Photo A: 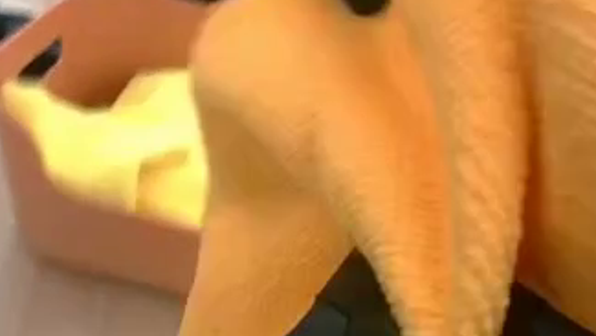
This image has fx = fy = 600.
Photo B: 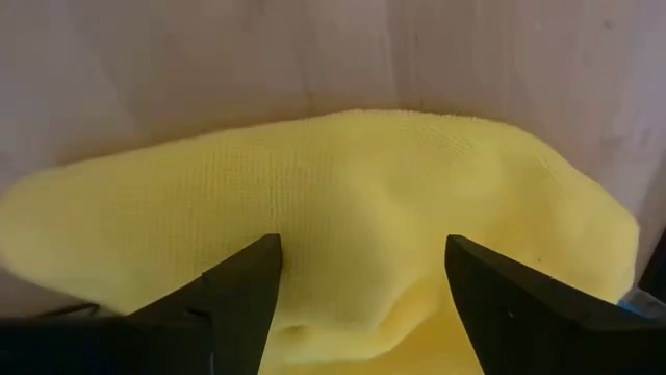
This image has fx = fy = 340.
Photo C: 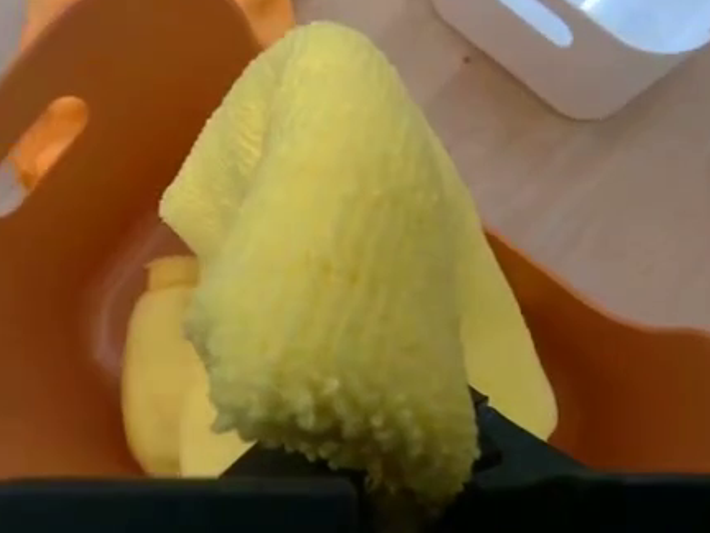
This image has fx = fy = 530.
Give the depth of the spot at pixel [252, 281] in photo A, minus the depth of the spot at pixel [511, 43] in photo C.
-0.141 m

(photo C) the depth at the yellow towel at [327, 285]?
about 0.067 m

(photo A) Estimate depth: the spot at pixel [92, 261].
about 0.370 m

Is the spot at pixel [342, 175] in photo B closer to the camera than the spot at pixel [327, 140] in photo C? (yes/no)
no

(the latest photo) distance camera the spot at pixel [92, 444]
about 0.244 m

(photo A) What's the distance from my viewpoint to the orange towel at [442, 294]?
about 0.072 m

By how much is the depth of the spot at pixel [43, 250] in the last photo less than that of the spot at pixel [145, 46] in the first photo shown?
0.214 m

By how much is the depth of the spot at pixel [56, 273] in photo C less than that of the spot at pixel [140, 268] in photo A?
0.130 m

